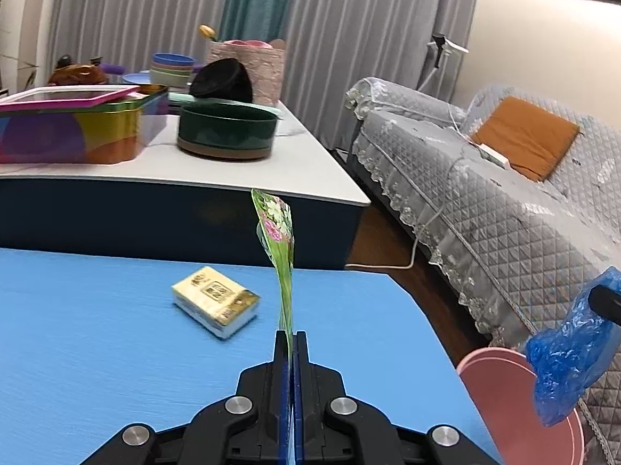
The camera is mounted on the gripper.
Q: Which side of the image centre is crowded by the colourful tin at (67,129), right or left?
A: Left
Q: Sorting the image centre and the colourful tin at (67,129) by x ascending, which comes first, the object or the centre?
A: The object
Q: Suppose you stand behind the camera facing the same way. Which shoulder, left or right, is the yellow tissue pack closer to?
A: Left
